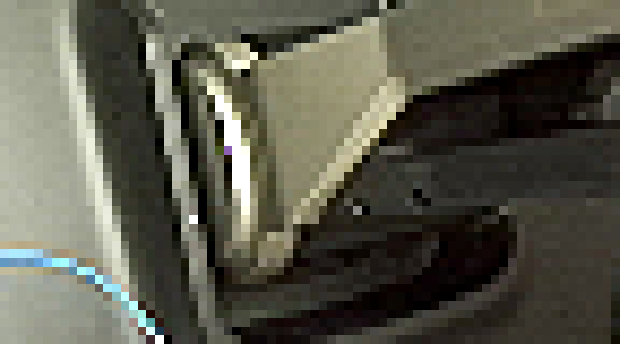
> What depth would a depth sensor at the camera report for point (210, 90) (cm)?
Estimated at 35.4 cm.
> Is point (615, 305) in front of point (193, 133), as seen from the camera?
no
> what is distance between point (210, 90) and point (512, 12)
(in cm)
roughly 16.3 cm
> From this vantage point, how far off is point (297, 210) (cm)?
That's 32.6 cm.
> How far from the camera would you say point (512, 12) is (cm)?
The depth is 22.8 cm.
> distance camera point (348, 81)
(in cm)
The camera is 29.4 cm from point (348, 81).
